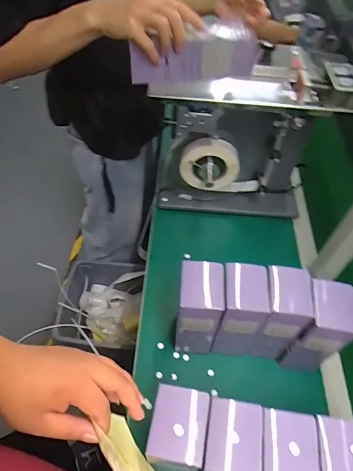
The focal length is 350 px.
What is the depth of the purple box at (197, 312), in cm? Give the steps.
Edges: (205, 261), (197, 352)
Physical span ≈ 15.8 cm
Apparent span = sqrt((205 - 197)^2 + (352 - 261)^2) = 91 px
Depth = focal length * physical span / apparent span = 350 * 15.8 / 91 = 60.8 cm
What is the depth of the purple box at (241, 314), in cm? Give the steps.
Edges: (251, 264), (237, 355)
Physical span ≈ 16.1 cm
Apparent span = sqrt((251 - 237)^2 + (355 - 264)^2) = 92 px
Depth = focal length * physical span / apparent span = 350 * 16.1 / 92 = 61.3 cm
